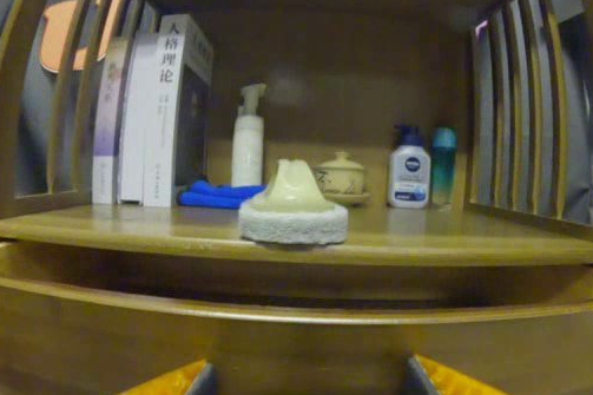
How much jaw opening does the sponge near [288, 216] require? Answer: 5.6cm
